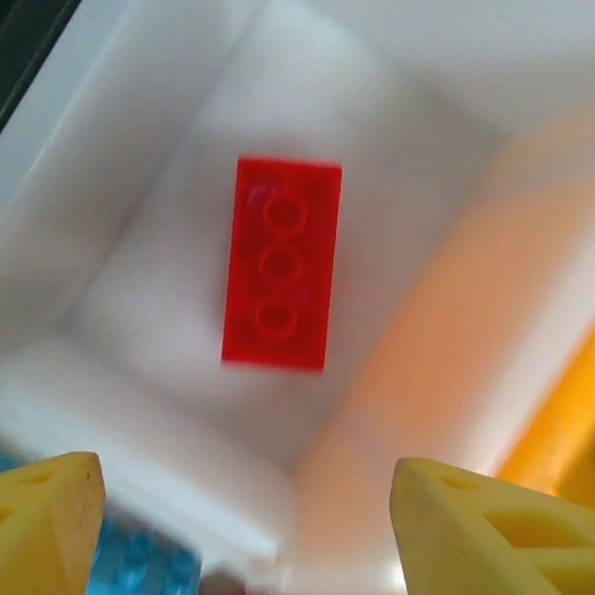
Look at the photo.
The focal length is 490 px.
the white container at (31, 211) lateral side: left
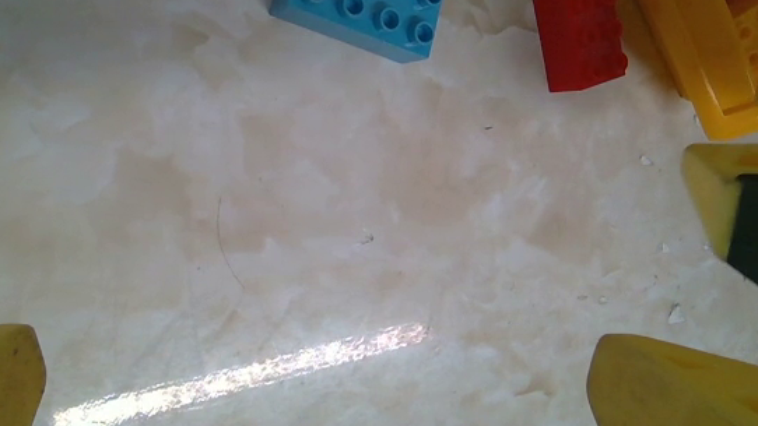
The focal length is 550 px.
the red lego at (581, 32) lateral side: right
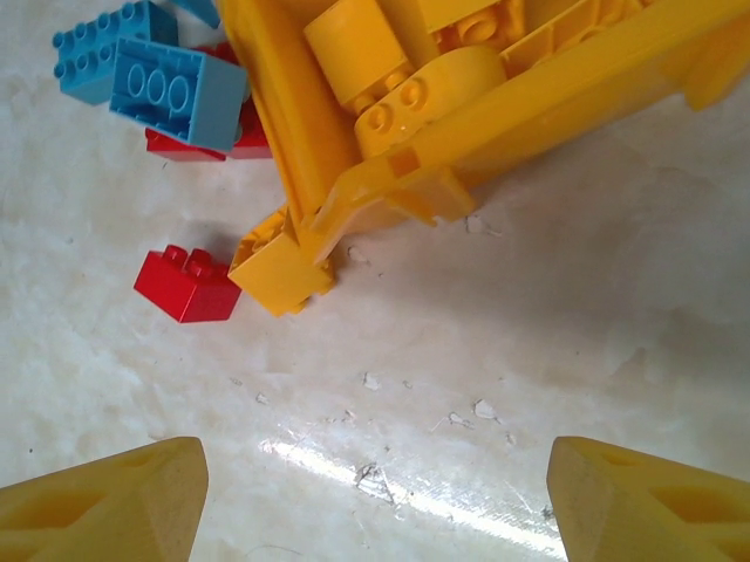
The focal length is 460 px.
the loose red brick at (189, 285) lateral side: left
